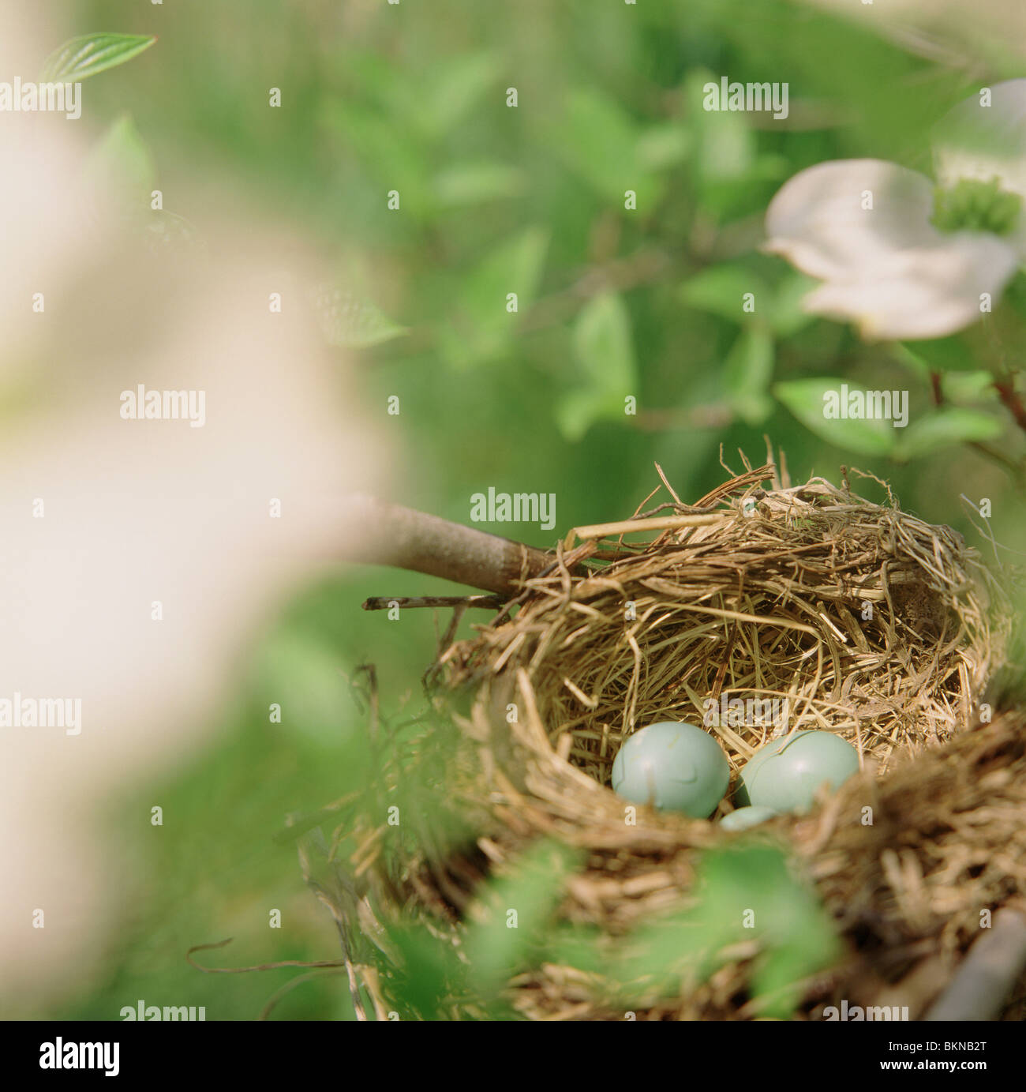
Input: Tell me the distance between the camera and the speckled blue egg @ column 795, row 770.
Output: 27.9 centimeters
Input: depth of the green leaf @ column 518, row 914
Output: 22.7 centimeters
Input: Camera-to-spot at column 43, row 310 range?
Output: 27.4 centimeters
